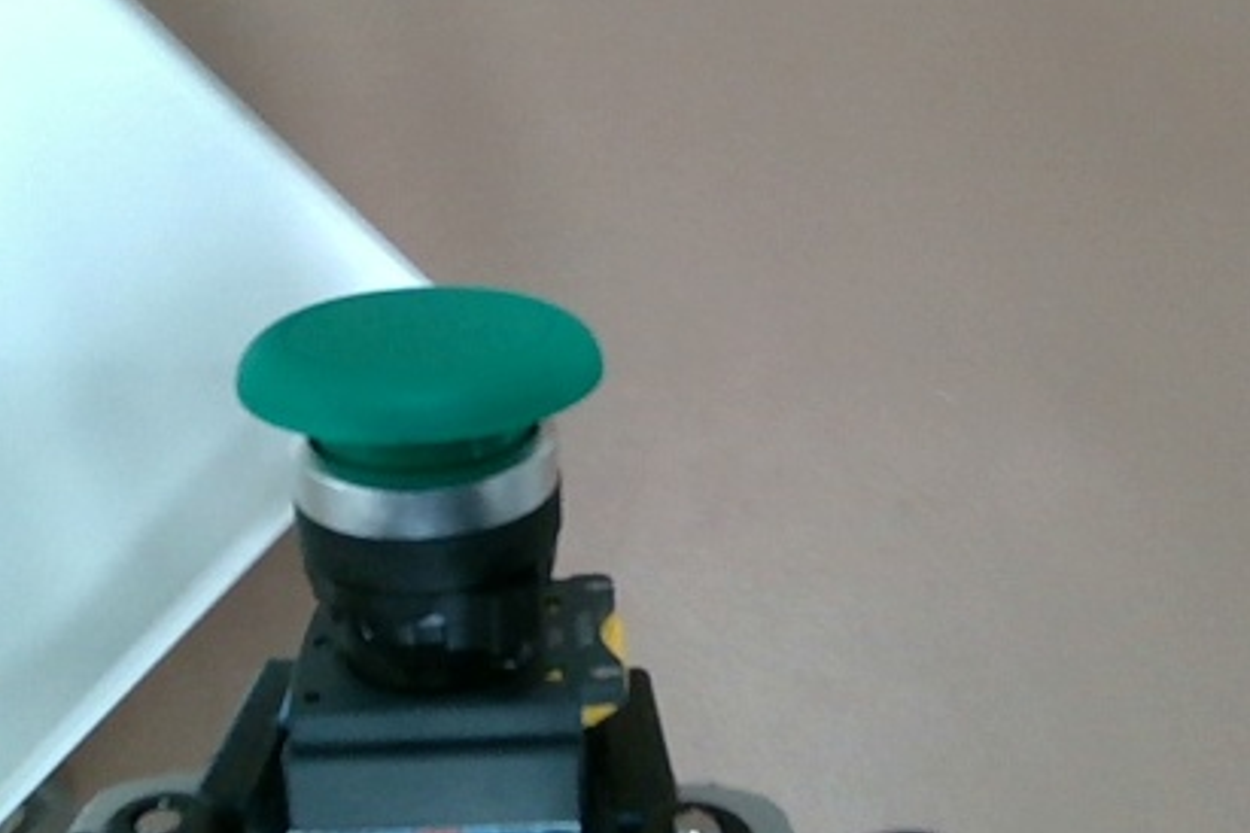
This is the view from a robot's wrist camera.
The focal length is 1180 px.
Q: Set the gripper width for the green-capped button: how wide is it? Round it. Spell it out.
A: four centimetres
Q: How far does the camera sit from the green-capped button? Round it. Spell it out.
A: twelve centimetres
